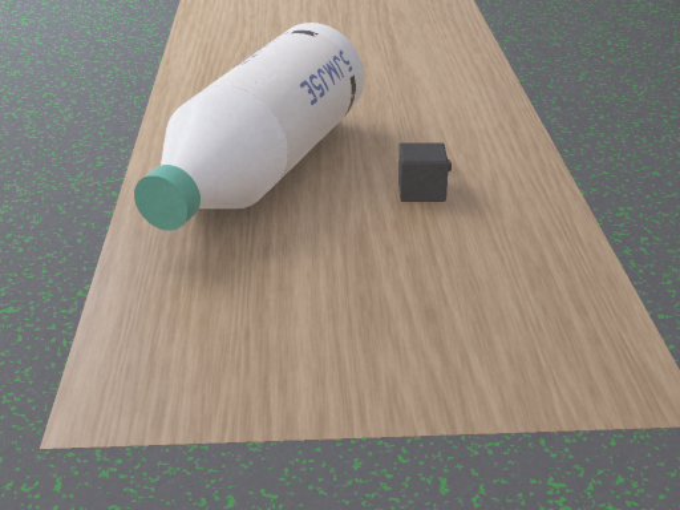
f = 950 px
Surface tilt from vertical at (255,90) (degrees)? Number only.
68
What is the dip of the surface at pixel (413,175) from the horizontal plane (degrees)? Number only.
90
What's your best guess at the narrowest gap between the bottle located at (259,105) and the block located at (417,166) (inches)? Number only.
2
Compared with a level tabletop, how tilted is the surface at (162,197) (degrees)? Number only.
90
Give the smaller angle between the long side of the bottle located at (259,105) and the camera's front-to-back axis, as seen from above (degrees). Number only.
23
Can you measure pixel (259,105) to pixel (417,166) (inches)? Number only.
4
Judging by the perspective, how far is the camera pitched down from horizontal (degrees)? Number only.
32
